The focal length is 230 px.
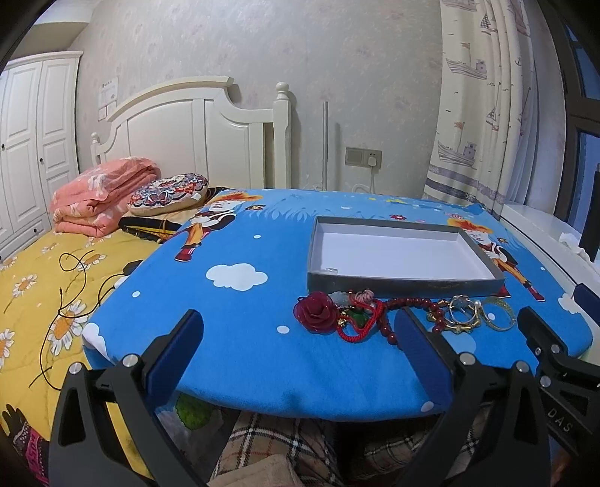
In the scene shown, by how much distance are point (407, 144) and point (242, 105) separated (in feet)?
2.73

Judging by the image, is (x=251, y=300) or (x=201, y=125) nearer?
(x=251, y=300)

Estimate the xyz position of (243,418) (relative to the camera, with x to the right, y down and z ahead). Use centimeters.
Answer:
(-8.4, 25.7, 27.0)

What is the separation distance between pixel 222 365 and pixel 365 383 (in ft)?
0.42

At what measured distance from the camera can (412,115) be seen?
2.885 feet

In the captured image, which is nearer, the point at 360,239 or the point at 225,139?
the point at 360,239

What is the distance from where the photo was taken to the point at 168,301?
0.26m

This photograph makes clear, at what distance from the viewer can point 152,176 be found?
3.563ft

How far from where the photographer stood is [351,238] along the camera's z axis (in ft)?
1.30

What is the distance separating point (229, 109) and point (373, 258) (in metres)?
1.02

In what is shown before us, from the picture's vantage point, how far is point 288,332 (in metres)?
0.23

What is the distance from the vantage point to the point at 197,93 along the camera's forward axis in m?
0.92

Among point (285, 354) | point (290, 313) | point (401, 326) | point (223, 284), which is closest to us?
point (401, 326)

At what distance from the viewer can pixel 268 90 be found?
0.93 meters

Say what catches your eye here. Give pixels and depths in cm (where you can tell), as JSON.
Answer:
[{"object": "bed", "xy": [45, 285]}, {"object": "blue cloth table", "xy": [225, 307], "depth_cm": 25.4}, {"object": "red rose brooch", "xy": [318, 314], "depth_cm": 22.4}, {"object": "shallow grey tray", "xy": [403, 281], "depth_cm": 24.9}, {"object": "green-gold bangle", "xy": [498, 312]}]

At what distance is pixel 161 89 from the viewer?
0.89 meters

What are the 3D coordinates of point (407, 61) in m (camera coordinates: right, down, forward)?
(0.517, -0.883, 0.745)

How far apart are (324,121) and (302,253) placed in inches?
31.25
